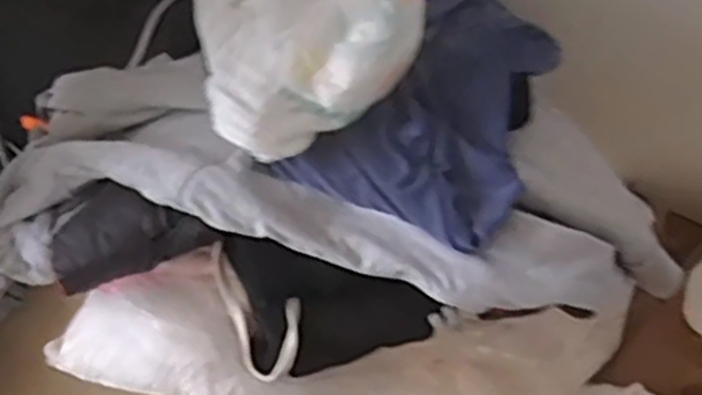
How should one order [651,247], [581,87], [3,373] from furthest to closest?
[3,373], [581,87], [651,247]

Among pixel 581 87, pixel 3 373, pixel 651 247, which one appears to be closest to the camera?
pixel 651 247

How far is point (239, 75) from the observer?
0.677 meters

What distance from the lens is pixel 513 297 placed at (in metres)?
0.703

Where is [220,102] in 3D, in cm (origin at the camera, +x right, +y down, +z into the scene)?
(-10.2, -7.4, 67.1)

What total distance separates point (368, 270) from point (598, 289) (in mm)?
197

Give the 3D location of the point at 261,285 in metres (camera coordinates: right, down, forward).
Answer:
(-0.077, 0.076, 0.740)

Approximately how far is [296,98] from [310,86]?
0.050ft

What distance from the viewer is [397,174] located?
69.7 centimetres

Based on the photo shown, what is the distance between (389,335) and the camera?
759 millimetres

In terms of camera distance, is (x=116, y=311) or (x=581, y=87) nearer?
(x=116, y=311)

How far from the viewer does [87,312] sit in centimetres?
80.6

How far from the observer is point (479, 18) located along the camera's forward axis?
751mm

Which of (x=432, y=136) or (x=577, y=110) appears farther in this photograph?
(x=577, y=110)

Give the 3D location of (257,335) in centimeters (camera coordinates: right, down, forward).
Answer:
(-8.3, 12.2, 75.8)

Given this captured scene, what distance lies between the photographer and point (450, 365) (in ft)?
2.621

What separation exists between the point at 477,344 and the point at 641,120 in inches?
15.99

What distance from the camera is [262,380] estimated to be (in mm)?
746

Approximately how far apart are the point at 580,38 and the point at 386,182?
42.8 centimetres

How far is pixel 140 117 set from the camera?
77.4 cm

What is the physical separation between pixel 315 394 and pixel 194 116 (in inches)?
10.70

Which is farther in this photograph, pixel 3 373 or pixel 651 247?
pixel 3 373

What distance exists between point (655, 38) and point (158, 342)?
0.628 m
